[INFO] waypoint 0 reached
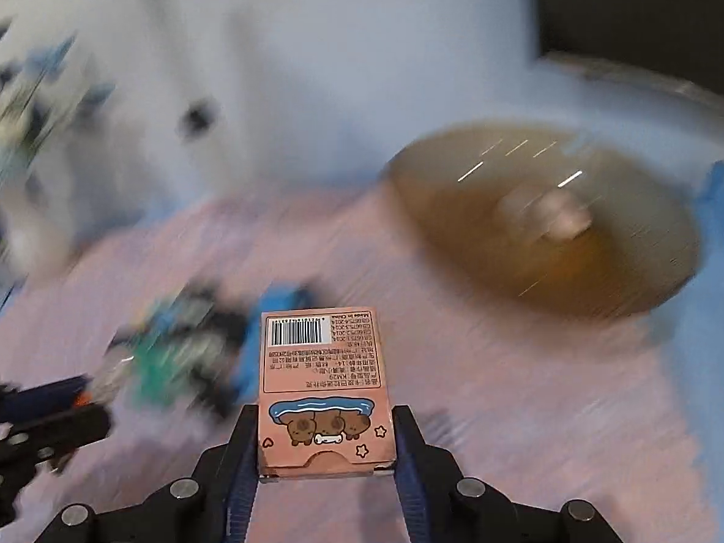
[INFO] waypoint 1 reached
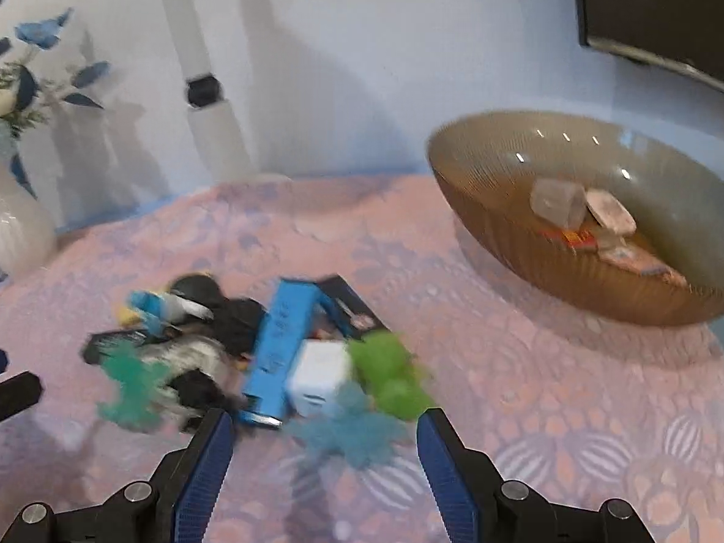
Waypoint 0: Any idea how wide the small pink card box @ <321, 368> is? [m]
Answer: 0.04
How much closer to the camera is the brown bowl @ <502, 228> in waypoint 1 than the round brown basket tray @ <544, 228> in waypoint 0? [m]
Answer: 0.13
